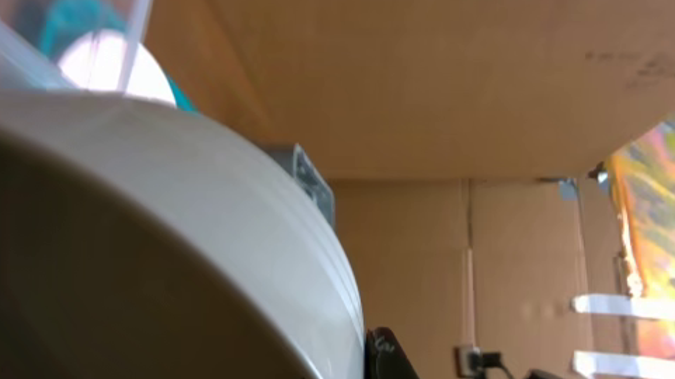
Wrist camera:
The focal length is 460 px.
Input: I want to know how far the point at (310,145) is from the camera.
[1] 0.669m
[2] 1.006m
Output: [2]
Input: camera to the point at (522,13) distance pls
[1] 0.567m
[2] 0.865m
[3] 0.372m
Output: [1]
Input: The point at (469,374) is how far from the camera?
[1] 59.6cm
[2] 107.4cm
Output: [1]
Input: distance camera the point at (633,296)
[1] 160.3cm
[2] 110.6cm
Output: [2]
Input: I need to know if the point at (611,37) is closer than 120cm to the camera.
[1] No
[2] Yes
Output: [2]
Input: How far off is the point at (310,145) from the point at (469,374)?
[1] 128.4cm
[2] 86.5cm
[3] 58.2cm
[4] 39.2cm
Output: [3]
